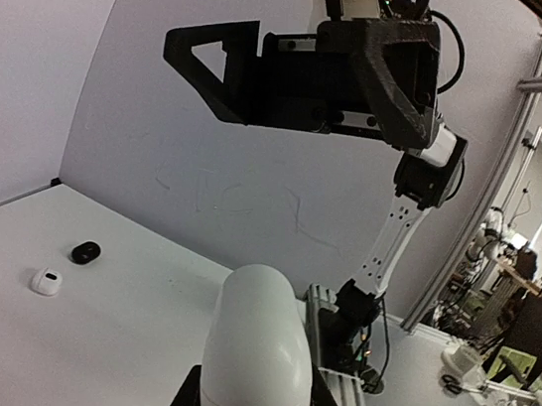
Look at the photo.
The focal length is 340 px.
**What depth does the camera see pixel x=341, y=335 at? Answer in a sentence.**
From the viewpoint of this photo, pixel x=341, y=335 is 64.1 cm away.

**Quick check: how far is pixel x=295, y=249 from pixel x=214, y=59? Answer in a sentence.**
Measured point to point, pixel x=295, y=249 and pixel x=214, y=59 are 48.0 cm apart.

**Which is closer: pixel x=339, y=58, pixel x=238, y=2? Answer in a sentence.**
Between pixel x=238, y=2 and pixel x=339, y=58, the nearer to the camera turns out to be pixel x=339, y=58.

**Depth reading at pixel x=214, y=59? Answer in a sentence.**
Pixel x=214, y=59 lies at roughly 65.6 cm from the camera.

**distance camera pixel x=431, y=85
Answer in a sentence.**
Pixel x=431, y=85 has a depth from the camera of 14.6 cm.

